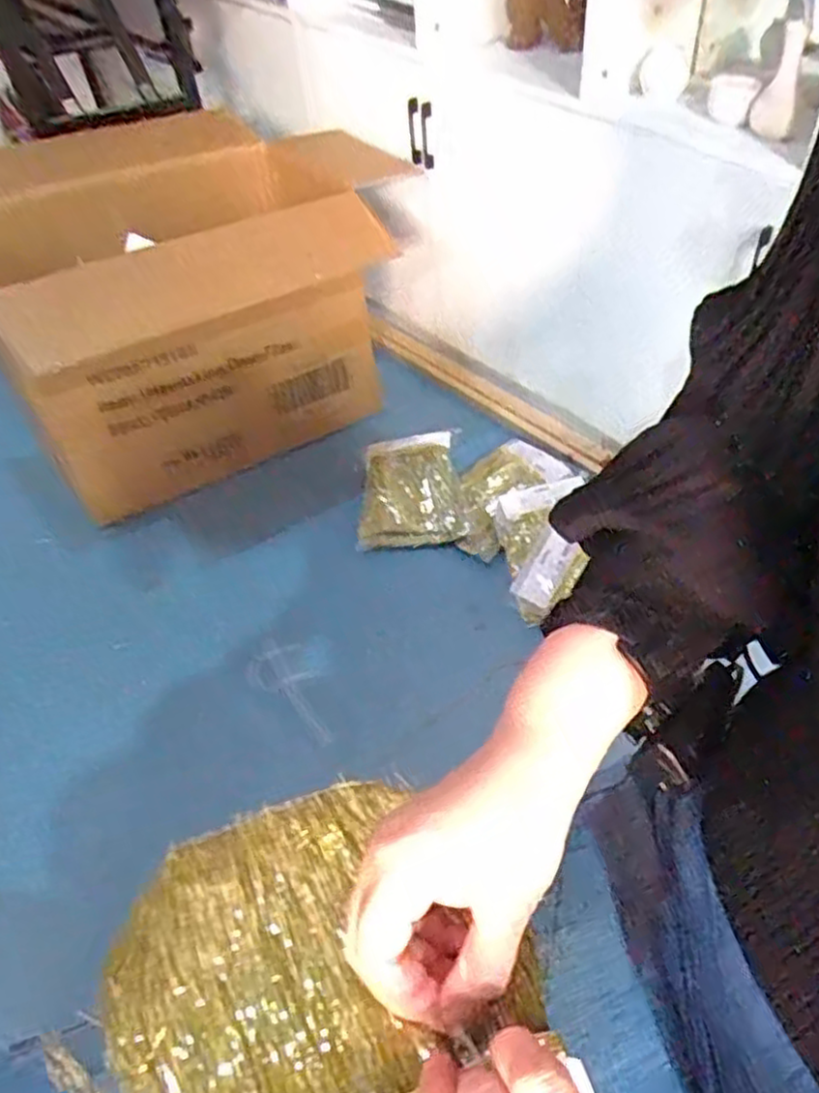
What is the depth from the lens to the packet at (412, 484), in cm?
139.1
